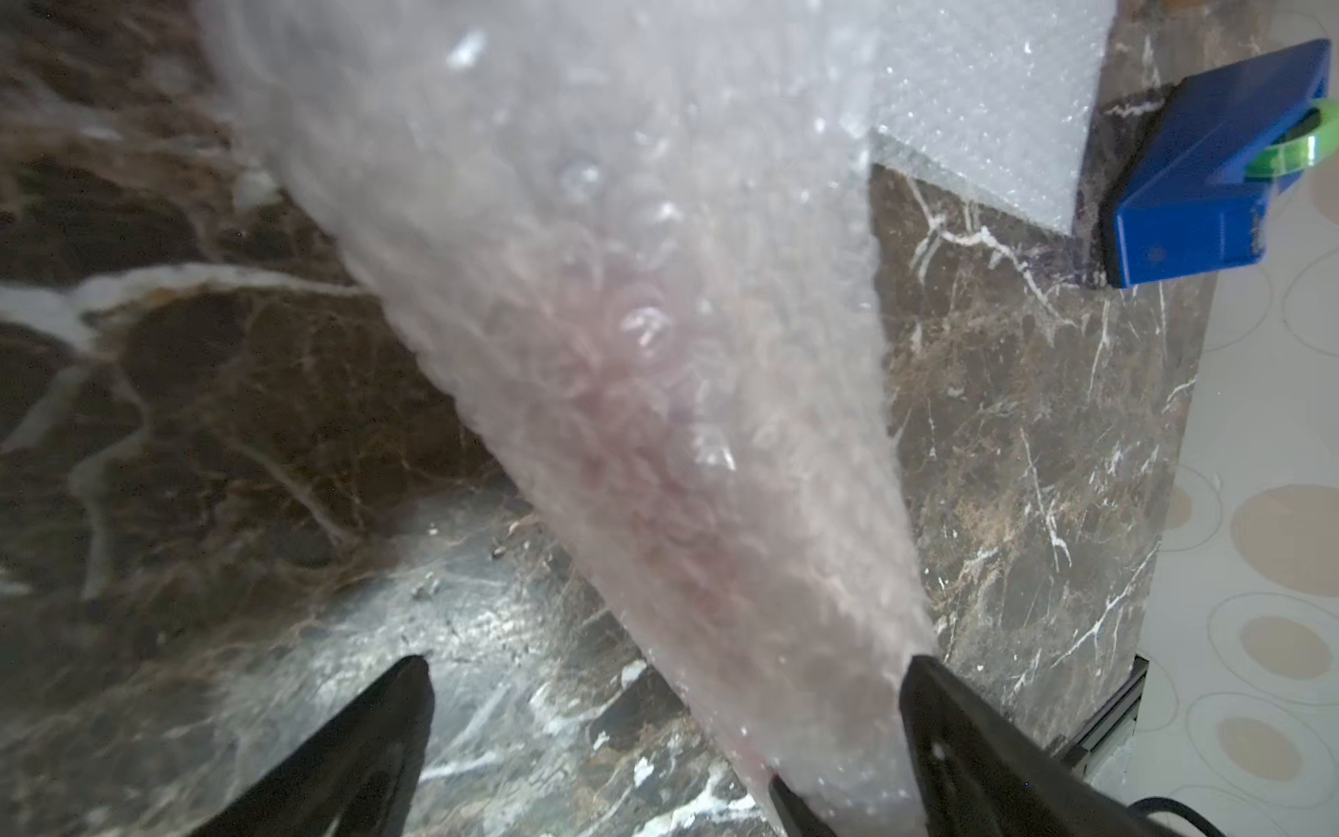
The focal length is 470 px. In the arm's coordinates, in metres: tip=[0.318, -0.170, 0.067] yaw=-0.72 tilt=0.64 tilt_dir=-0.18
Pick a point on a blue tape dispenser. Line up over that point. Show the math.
Blue tape dispenser: at (1218, 182)
Going straight down, the gripper lands at: (565, 571)
Error right in the image ~ 0.384 m
Error up in the image ~ 0.147 m
Image right, in the arm's axes = (cos(yaw), sin(yaw)) = (cos(-0.72), sin(-0.72)) = (0.752, -0.659)
Image up, in the arm's axes = (-sin(yaw), cos(yaw)) = (0.659, 0.752)
Move = error right * image right + error up * image up = 0.384 * (0.752, -0.659) + 0.147 * (0.659, 0.752) = (0.386, -0.143) m
Goal = tip + move = (0.318, -0.170) + (0.386, -0.143) = (0.704, -0.313) m
Length of the move = sqrt(0.386**2 + (-0.143)**2) = 0.412 m
Already lined up (within 0.02 m)? 0.412 >= 0.02, so no
